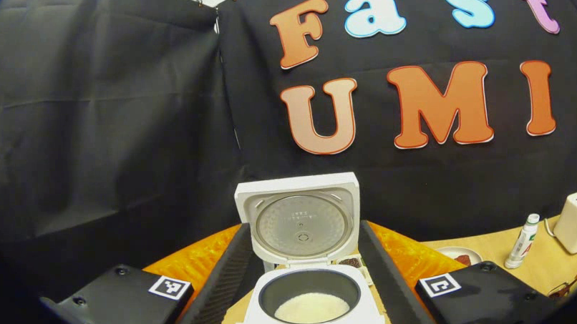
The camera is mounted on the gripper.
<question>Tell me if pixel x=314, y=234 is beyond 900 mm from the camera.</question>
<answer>No</answer>
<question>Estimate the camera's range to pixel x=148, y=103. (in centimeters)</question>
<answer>Looks like 69.1 cm.</answer>
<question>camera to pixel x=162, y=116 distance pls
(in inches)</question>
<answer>Maybe 29.3 in.</answer>
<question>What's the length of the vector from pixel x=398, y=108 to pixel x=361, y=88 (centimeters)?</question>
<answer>I'd say 15.6 cm.</answer>
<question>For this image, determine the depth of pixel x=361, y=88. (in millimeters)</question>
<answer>Around 744 mm.</answer>
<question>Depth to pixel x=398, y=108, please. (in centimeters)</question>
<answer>The camera is 69.0 cm from pixel x=398, y=108.</answer>
